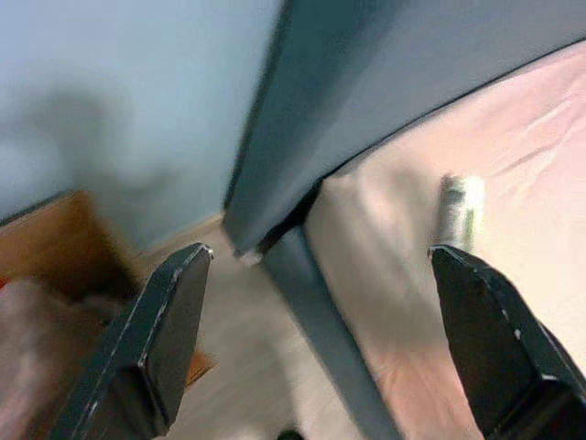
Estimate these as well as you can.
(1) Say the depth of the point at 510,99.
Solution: 64.9 centimetres
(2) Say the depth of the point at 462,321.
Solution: 9.0 centimetres
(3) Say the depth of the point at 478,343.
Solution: 8.2 centimetres
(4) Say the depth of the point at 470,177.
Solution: 52.4 centimetres
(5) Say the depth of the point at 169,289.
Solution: 8.0 centimetres
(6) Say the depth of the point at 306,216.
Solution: 58.9 centimetres
